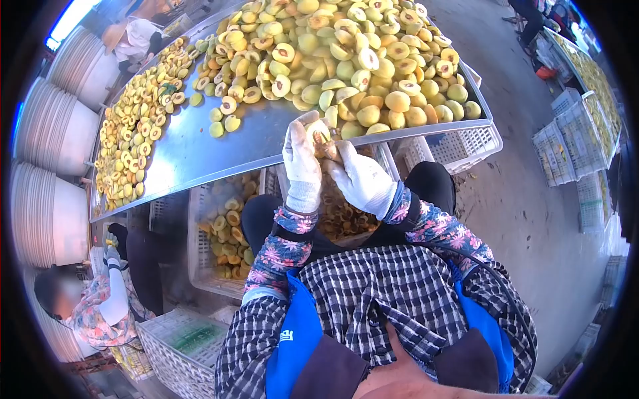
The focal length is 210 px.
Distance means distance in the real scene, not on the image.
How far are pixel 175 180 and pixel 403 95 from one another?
2.501 ft

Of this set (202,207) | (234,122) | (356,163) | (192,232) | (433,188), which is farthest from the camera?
(202,207)

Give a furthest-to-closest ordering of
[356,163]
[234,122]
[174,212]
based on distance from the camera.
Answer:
[174,212] > [234,122] > [356,163]

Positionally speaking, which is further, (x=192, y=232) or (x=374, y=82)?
(x=192, y=232)

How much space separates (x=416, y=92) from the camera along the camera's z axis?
0.428 metres

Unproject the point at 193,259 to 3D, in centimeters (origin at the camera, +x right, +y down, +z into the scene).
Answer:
(-52.2, 27.4, 67.5)

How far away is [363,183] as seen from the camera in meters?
0.300

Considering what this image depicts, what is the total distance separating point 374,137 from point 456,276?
340mm

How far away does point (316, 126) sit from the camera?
308 millimetres

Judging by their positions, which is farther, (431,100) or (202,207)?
(202,207)

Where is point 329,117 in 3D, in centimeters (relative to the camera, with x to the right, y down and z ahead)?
(1.7, -17.8, 47.0)

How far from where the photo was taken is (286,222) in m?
0.316

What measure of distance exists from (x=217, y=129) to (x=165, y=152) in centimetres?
31.1

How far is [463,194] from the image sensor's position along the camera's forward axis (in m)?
0.751

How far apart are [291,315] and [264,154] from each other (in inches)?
16.16

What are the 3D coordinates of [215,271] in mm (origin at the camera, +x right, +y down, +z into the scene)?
(-470, 350, 764)

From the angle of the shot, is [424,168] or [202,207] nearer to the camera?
[424,168]

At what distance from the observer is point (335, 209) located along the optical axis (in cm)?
69.7

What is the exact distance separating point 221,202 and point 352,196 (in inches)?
23.86

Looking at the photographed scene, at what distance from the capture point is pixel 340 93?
44.2cm

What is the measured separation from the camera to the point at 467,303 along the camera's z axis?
0.176m

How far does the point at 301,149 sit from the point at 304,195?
0.071 m

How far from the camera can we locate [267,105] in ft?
1.894
